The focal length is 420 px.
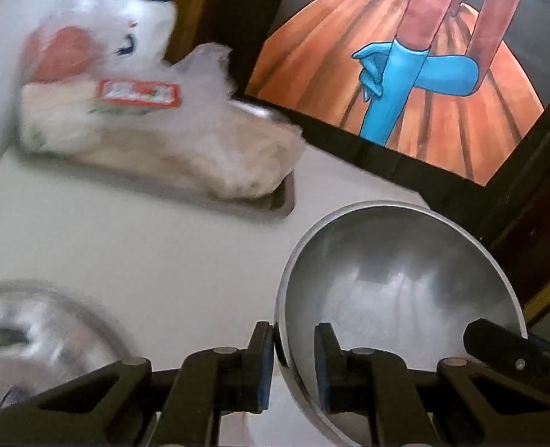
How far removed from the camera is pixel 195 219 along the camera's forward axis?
395 millimetres

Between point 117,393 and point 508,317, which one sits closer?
point 117,393

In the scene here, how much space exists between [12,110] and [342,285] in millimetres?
370

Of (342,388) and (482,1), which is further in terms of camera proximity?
(482,1)

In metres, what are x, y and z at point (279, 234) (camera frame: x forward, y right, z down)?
(0.421, 0.004, 0.011)

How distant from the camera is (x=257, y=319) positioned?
1.116ft

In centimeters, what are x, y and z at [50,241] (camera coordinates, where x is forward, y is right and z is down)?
(31.5, -18.8, 1.4)

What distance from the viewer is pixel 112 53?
375 mm

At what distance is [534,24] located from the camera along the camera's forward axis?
64.6 cm

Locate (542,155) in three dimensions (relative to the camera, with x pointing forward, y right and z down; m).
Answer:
(0.843, 0.633, -0.166)

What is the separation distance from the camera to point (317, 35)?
0.712m

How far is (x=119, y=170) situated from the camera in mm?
384

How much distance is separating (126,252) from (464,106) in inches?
28.93

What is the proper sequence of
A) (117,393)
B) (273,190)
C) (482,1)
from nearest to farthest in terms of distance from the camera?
(117,393)
(273,190)
(482,1)

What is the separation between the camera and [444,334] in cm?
19.3

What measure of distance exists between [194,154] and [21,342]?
0.230 meters

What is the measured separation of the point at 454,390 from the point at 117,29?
418 mm

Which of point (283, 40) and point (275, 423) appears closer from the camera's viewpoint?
point (275, 423)

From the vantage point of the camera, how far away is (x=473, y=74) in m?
0.737

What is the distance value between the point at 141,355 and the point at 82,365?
0.165ft

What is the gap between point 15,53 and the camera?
0.325 m

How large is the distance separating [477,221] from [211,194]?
2.735 ft

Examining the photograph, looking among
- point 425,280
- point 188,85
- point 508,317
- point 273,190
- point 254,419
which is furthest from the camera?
point 273,190
